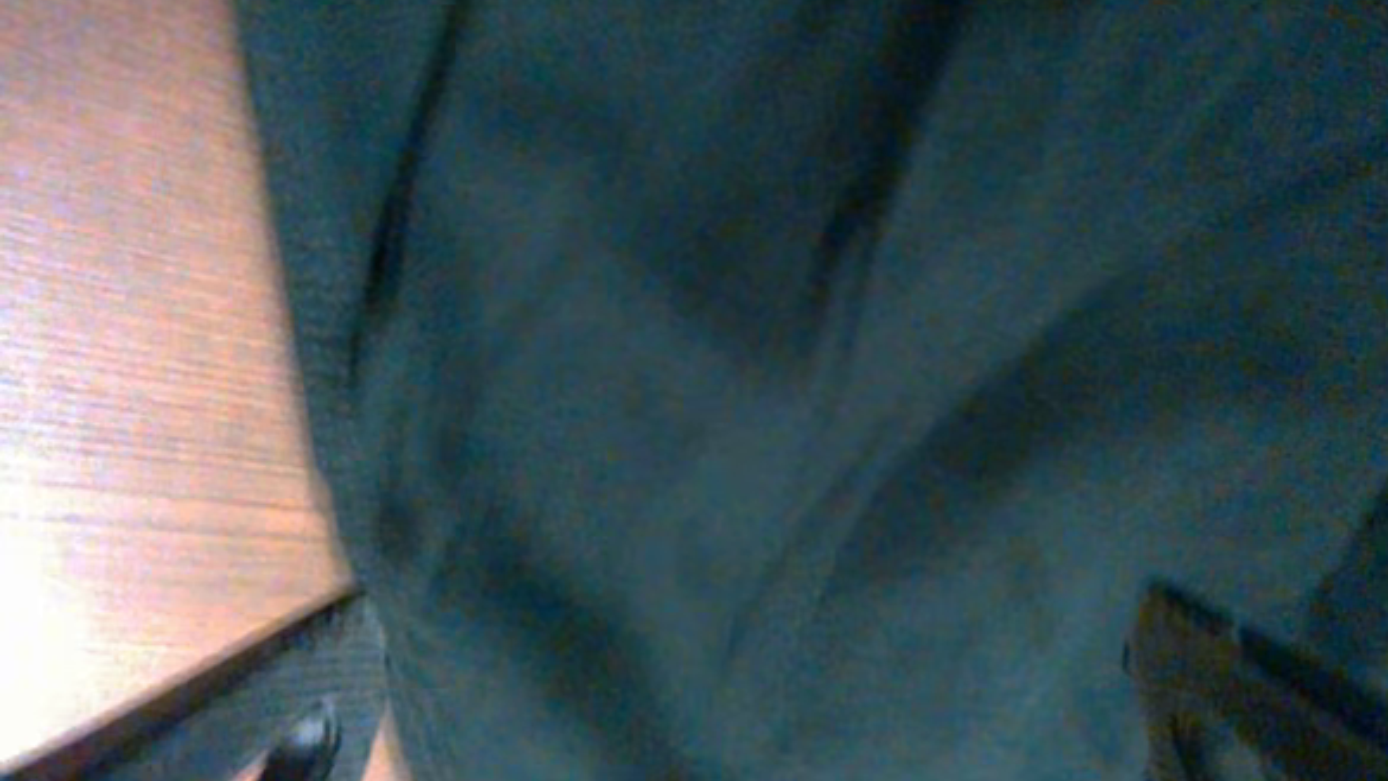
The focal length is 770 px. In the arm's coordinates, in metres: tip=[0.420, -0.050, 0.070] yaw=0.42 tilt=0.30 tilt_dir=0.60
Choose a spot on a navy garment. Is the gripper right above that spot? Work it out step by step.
Navy garment: at (898, 276)
Going straight down, the gripper lands at: (648, 368)
Gap right in the image ≈ 0.059 m
Gap up in the image ≈ 0.016 m
Image right, in the arm's axes = (cos(yaw), sin(yaw)) = (cos(0.42), sin(0.42)) = (0.913, 0.408)
Image up, in the arm's axes = (-sin(yaw), cos(yaw)) = (-0.408, 0.913)
Move = gap right × image right + gap up × image up = 0.059 × (0.913, 0.408) + 0.016 × (-0.408, 0.913) = (0.047, 0.039) m
Target = tip + move = (0.420, -0.050) + (0.047, 0.039) = (0.467, -0.011) m
Length of the move = √(0.047² + 0.039²) = 0.061 m
Lined up (within 0.02 m)? 0.061 ≥ 0.02, so no
